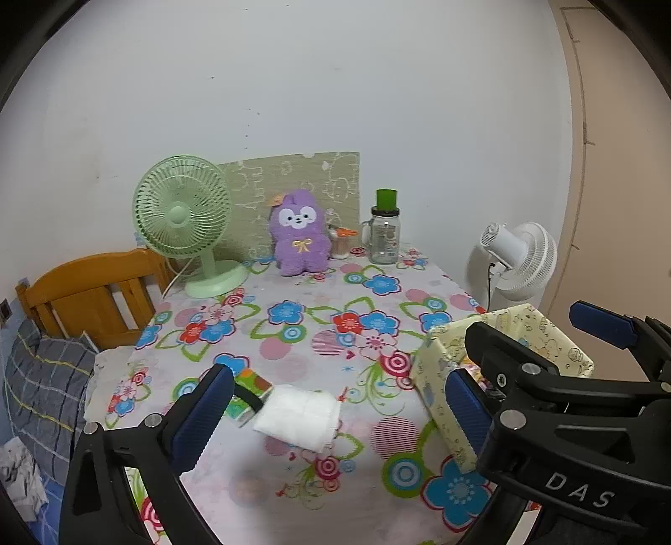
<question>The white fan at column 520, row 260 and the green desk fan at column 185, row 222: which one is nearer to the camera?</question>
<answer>The green desk fan.</answer>
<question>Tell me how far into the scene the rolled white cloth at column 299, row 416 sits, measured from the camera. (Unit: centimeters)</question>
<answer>27.0cm.</answer>
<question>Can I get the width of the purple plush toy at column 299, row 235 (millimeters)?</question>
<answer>138mm.</answer>
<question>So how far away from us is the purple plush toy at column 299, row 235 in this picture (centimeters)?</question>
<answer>59.3cm.</answer>
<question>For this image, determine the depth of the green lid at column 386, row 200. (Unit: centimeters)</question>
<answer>58.3cm.</answer>
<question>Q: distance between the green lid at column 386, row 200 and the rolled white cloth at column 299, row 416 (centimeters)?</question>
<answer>50.6cm.</answer>
